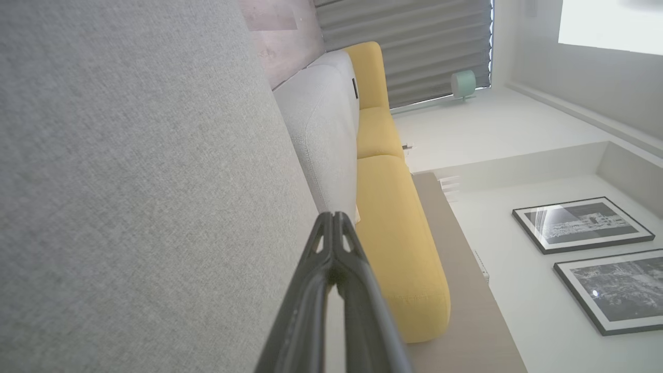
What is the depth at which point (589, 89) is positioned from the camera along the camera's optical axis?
217.5 centimetres

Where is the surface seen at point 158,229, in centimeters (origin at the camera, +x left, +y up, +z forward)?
(10.0, -1.8, 14.4)

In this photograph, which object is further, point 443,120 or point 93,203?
point 443,120

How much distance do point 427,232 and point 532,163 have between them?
1.459 m

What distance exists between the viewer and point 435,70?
11.070 ft

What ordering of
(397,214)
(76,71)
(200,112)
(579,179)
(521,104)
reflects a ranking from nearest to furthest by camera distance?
(76,71), (200,112), (397,214), (579,179), (521,104)

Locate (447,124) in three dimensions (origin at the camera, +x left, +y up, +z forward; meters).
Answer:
(-1.255, 0.792, 2.708)

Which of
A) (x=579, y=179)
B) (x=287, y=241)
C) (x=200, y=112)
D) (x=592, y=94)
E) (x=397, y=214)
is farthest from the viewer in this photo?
(x=592, y=94)

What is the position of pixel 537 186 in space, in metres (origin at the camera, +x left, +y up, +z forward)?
(-1.649, 0.094, 1.977)

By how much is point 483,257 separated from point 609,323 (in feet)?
2.045

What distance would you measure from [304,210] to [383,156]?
1437 millimetres

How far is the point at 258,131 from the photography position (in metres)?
0.283

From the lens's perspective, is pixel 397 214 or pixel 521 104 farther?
pixel 521 104

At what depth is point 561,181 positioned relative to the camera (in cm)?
195.5

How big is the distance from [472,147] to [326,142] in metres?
1.911

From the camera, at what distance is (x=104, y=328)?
0.365 ft

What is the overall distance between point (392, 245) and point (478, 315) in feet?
1.489

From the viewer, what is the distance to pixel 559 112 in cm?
235.8

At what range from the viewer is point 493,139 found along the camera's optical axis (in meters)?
2.203

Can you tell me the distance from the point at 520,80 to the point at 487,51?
0.557 meters

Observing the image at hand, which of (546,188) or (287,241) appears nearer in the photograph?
(287,241)

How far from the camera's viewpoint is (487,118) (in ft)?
8.589

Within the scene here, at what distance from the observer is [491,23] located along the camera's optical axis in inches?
119.28
